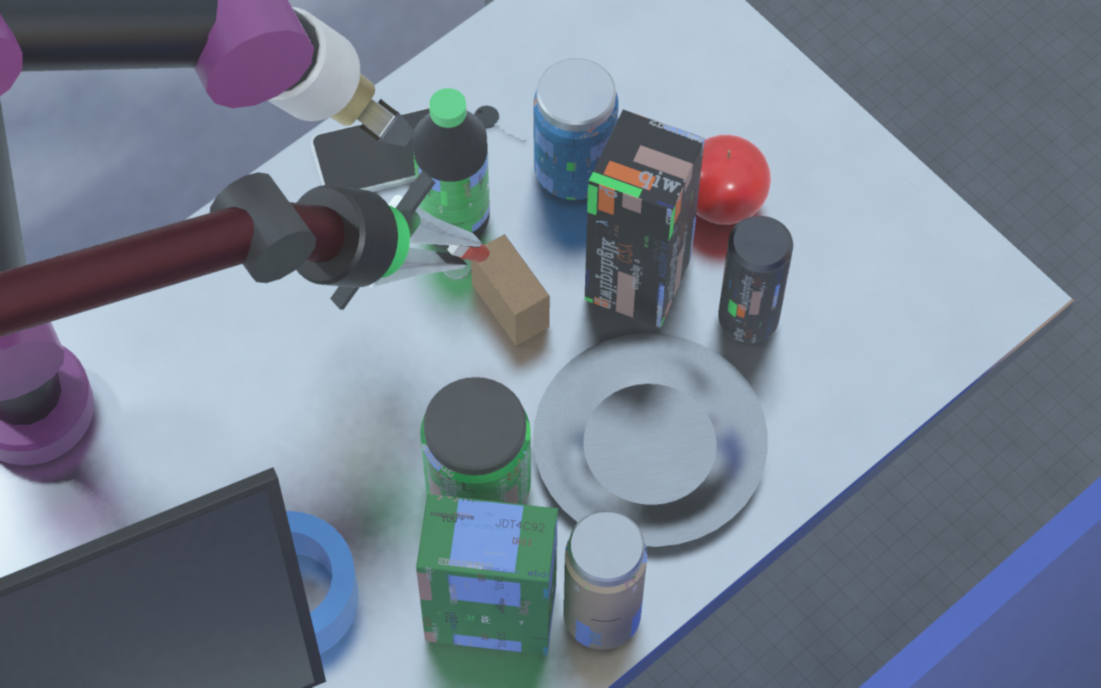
**Question:** So how far away from us is the jar near (572,125) in this picture (feet)?
**Answer:** Roughly 6.6 ft.

**Question:** Report the depth value at the box near (642,217). Give it in feet.
**Answer:** Roughly 6.3 ft.

**Question:** Out of pixel (436,208) and pixel (30,252), which is closer in?
**Answer:** Pixel (436,208).

